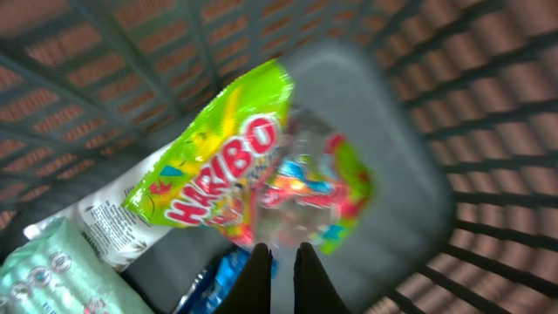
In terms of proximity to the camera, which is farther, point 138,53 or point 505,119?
point 505,119

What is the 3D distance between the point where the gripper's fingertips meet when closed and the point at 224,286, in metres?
0.149

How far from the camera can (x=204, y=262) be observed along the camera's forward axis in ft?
0.828

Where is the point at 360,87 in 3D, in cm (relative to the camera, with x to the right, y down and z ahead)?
(7.9, -6.9, 27.7)

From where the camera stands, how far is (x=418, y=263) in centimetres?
26.4

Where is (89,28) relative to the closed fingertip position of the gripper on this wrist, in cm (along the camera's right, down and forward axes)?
(-7.9, -8.8, 2.2)

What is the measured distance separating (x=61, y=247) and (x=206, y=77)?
0.159 meters

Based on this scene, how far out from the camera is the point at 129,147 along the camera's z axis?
0.768 feet

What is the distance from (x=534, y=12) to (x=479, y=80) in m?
0.051

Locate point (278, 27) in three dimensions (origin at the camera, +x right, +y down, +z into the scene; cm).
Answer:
(-0.1, -9.4, 20.3)

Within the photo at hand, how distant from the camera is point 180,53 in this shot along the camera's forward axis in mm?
166

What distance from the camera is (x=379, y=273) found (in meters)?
0.267

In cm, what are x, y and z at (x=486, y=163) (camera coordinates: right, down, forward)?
(16.5, 0.4, 22.3)

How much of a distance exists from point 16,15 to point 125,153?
0.150m

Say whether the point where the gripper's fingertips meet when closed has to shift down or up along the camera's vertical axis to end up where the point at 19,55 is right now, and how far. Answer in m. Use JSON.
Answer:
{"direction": "up", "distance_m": 0.074}

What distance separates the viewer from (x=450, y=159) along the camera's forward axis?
0.255 m

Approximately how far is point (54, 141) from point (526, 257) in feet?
1.075

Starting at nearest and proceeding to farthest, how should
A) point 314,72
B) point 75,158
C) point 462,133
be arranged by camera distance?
point 75,158 < point 462,133 < point 314,72

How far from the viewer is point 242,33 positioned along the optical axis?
18.5 cm

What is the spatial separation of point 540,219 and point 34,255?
0.359 m

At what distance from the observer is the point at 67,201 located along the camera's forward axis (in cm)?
23.0

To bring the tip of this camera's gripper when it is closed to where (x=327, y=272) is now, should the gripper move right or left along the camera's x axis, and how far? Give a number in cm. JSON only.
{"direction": "right", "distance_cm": 4.5}

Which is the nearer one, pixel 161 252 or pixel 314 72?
pixel 161 252

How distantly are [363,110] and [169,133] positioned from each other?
18.1 centimetres

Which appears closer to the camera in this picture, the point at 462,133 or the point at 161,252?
the point at 462,133

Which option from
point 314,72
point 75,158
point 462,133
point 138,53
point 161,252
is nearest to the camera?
point 138,53

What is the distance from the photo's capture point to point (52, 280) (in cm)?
19.6
